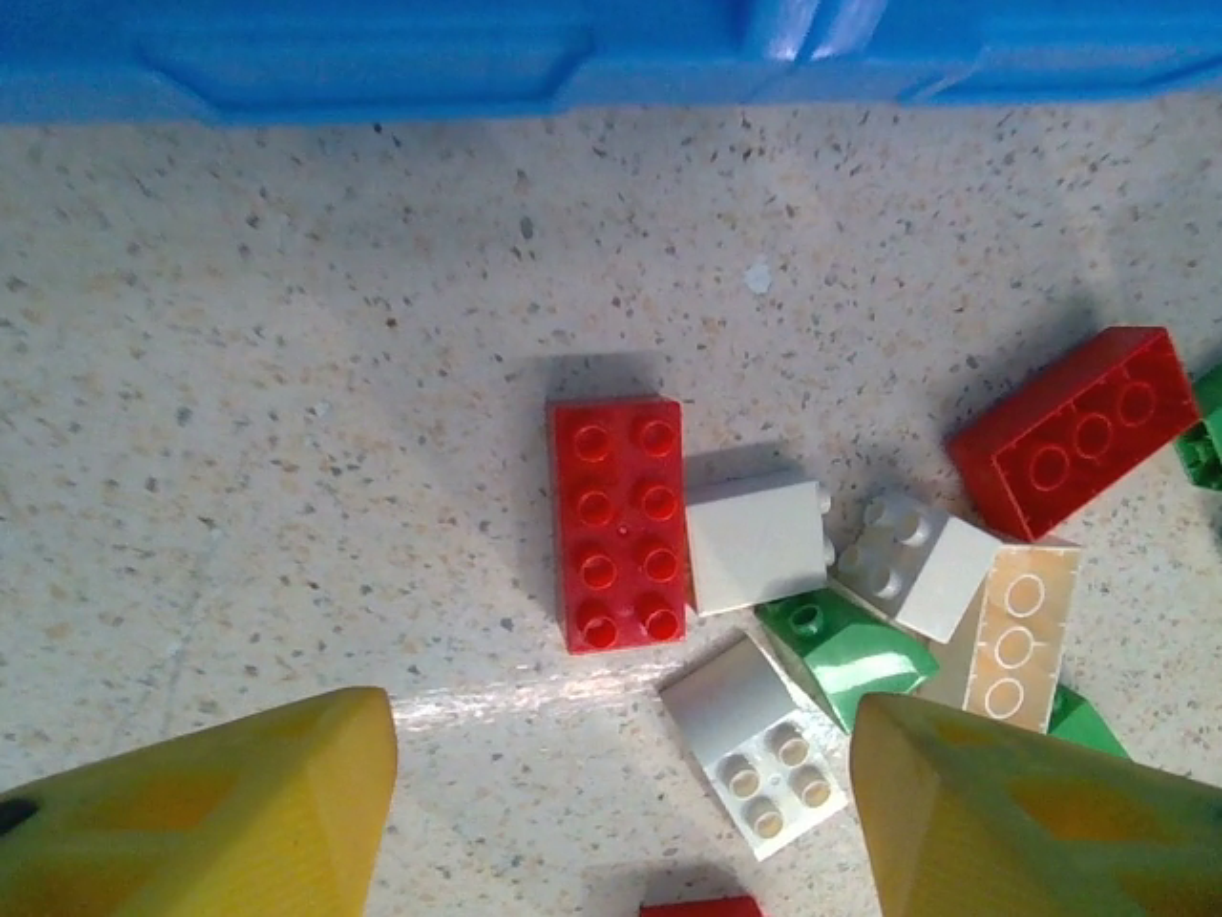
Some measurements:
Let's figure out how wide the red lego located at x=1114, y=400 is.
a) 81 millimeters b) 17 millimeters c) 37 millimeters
c)
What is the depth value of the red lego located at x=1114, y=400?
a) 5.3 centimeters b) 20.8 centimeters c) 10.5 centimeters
b)
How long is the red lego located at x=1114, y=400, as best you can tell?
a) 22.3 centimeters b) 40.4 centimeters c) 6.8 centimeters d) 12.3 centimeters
c)
